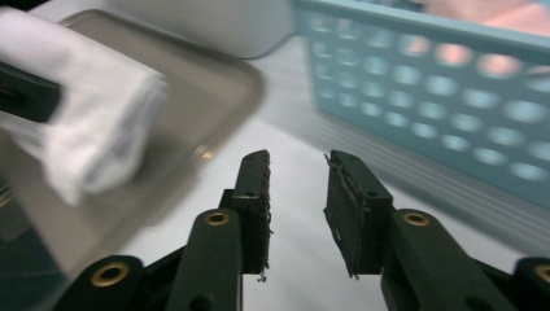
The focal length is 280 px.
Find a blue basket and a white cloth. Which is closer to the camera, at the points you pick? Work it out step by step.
Blue basket: at (436, 80), depth: about 11.8 cm
White cloth: at (86, 145), depth: about 14.5 cm
Comparison: 11.8 < 14.5
Closer to the camera: blue basket
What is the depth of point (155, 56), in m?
0.271
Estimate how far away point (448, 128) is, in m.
0.133
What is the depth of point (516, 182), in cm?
13.0
